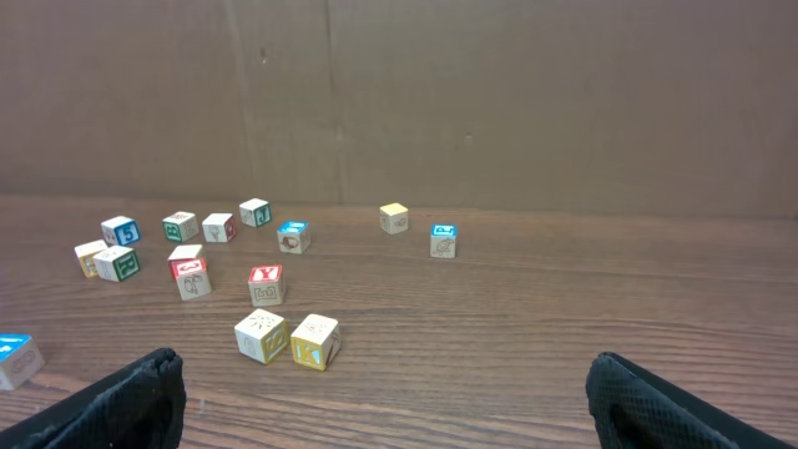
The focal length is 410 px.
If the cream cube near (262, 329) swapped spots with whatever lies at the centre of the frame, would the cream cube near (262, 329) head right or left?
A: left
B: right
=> B: right
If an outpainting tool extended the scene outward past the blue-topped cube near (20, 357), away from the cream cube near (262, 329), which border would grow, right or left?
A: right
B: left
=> B: left
